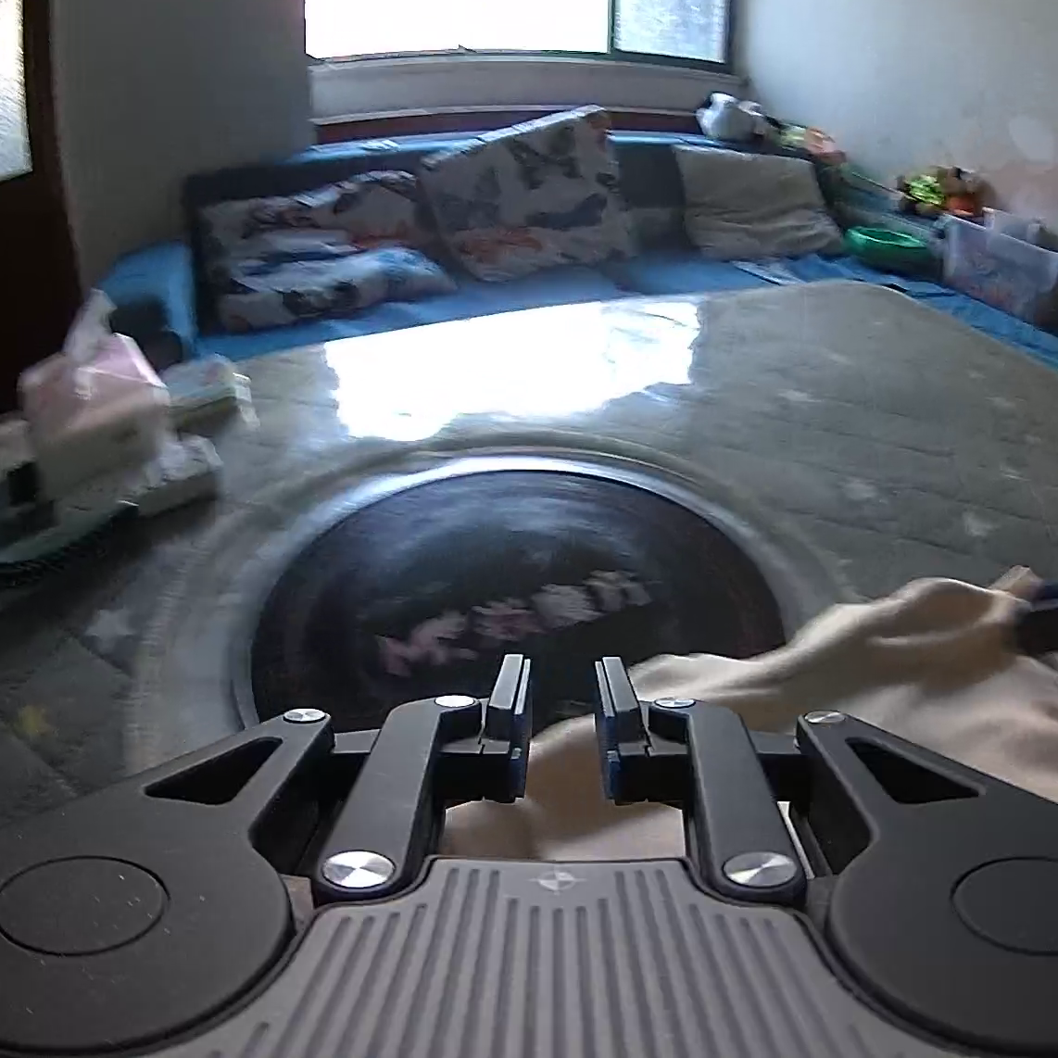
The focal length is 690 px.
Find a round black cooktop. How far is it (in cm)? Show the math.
Location: (409, 599)
Edges: (265, 600), (773, 598)
Span in pixels = sqrt((773 - 265)**2 + (600 - 598)**2) = 508 px
Actual span ~ 22.5 cm
Depth = focal length * actual span / span in pixels = 690 * 22.5 / 508 = 30.6 cm
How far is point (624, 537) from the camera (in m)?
0.330
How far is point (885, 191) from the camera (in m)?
2.204
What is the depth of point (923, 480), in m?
0.372
